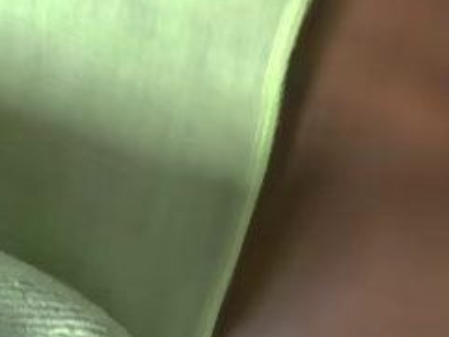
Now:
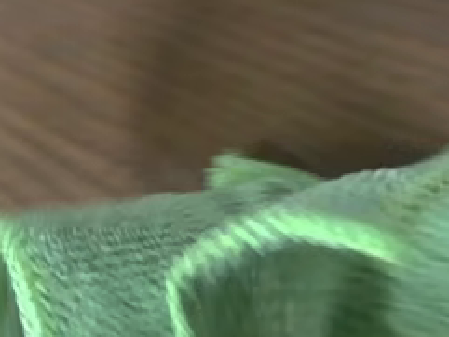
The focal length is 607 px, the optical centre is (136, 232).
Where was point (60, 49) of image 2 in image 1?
out of view
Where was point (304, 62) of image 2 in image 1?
out of view
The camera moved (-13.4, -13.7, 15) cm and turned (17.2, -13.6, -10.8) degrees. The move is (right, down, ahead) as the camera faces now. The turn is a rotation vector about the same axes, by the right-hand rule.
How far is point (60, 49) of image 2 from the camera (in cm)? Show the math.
Same point in image 1: out of view, so can't triangulate
Estimated depth ≈ 23.1 cm
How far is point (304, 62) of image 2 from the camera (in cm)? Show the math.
Same point in image 1: out of view, so can't triangulate
Estimated depth ≈ 17.8 cm
